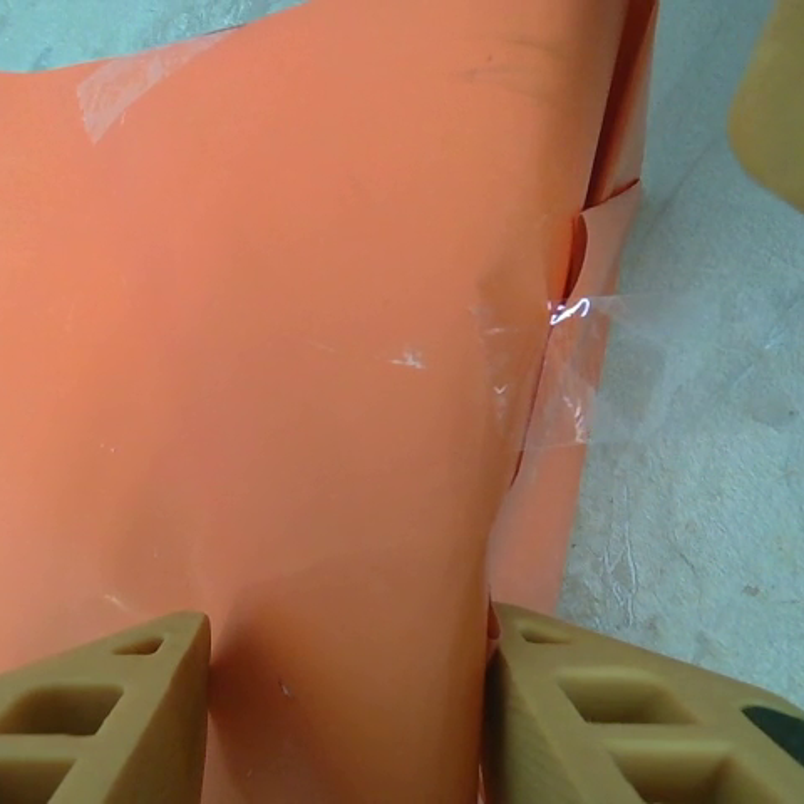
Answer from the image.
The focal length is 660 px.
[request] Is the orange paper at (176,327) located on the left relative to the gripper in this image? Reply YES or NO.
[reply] YES
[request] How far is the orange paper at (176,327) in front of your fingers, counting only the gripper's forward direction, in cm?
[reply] The orange paper at (176,327): 3.1 centimeters.
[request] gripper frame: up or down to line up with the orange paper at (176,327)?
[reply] Shift up.
